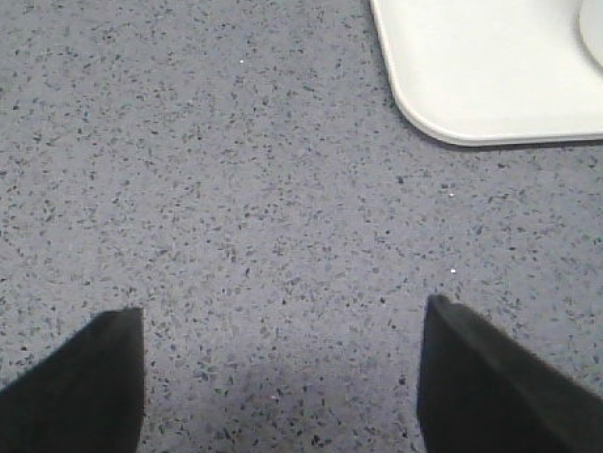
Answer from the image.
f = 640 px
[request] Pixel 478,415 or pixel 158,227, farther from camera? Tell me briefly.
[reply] Pixel 158,227 is further.
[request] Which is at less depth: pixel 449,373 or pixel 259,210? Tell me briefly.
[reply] Pixel 449,373 is closest.
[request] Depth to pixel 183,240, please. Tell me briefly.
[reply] 26.7 cm from the camera.
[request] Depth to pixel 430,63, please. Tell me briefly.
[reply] The camera is 32.6 cm from pixel 430,63.
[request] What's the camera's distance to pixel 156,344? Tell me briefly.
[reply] 24.6 cm from the camera.
